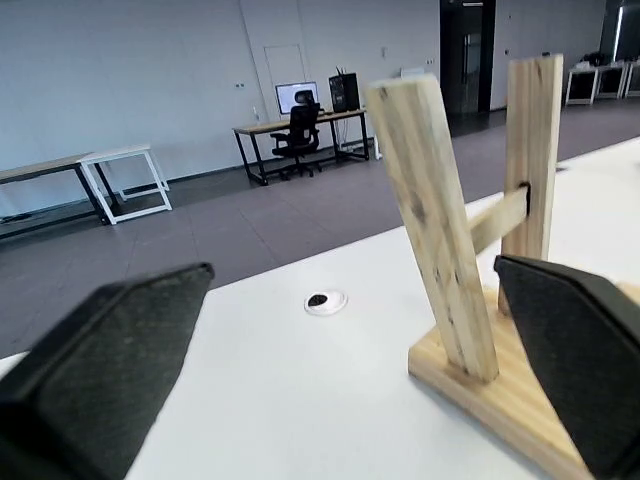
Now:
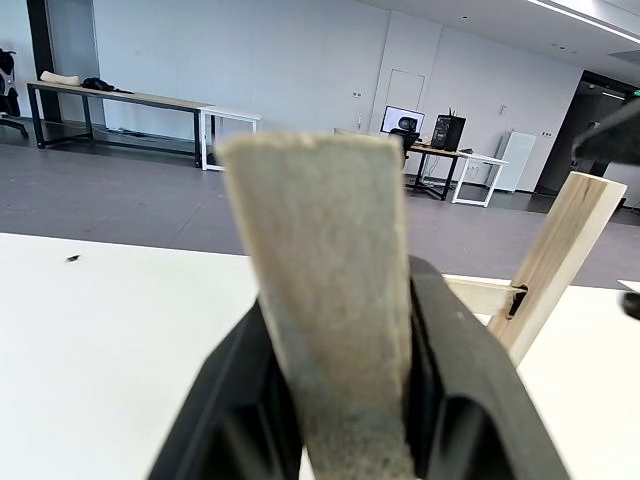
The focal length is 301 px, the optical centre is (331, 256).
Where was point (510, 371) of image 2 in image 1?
on the gripper
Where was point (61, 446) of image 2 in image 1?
out of view
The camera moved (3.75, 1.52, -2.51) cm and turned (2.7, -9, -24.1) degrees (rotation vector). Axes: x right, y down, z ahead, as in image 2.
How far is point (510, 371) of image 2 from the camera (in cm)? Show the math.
In image 1: it moves with the camera, so can't triangulate
Estimated depth ~ 5.4 cm
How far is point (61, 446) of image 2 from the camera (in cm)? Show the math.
In image 1: out of view, so can't triangulate
Estimated depth ~ 21.0 cm
